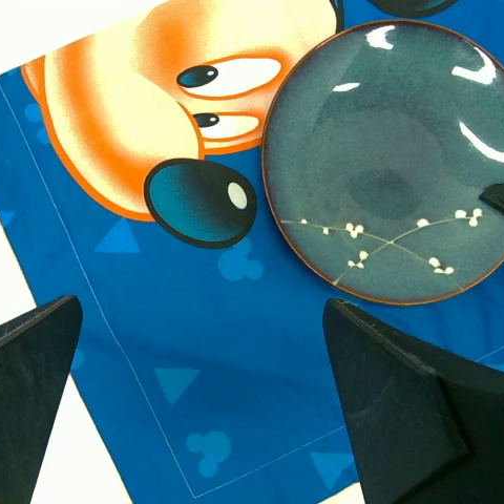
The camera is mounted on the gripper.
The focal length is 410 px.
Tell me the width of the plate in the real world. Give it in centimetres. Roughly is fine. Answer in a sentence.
Measured across, the plate comes to 18 centimetres.
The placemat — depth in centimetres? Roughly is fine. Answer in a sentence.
The camera sees the placemat at a depth of 32 centimetres.
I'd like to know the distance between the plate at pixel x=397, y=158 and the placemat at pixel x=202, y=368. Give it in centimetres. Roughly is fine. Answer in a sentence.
Taking depth into account, the plate and the placemat are 23 centimetres apart.
